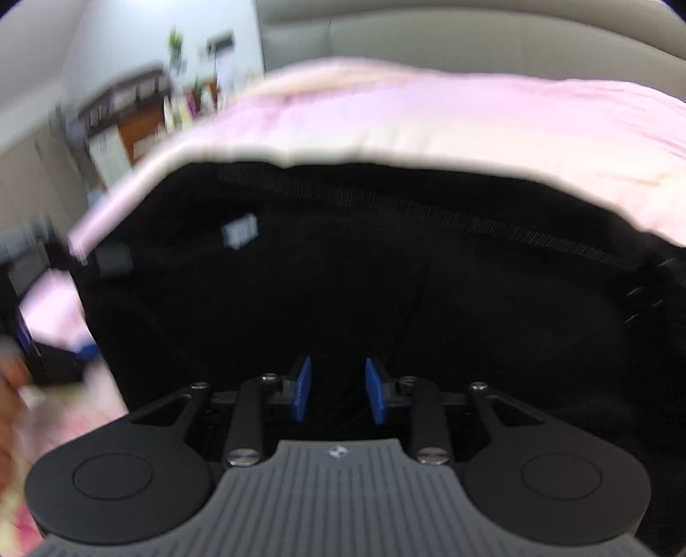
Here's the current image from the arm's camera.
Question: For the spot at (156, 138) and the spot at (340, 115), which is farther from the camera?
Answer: spot at (156, 138)

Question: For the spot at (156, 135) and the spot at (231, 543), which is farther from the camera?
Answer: spot at (156, 135)

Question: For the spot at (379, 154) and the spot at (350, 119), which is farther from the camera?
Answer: spot at (350, 119)

